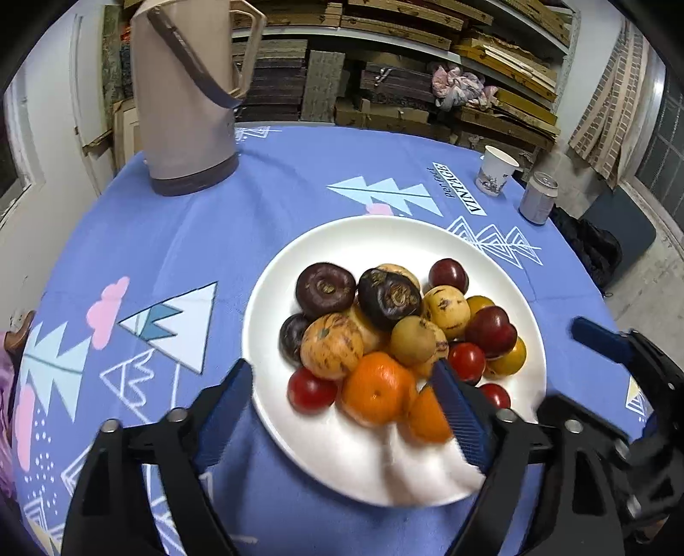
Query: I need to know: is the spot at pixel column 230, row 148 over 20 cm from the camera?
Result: yes
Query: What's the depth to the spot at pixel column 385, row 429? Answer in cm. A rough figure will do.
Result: 17 cm or so.
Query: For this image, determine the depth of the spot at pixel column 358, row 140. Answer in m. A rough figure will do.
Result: That's 0.48 m.
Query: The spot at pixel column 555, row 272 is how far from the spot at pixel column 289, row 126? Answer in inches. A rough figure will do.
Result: Just about 23 in.
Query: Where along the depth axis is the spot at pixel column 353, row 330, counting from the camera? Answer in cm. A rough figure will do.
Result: The spot at pixel column 353, row 330 sits about 15 cm away.
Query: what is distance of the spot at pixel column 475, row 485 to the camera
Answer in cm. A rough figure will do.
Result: Roughly 12 cm from the viewpoint.
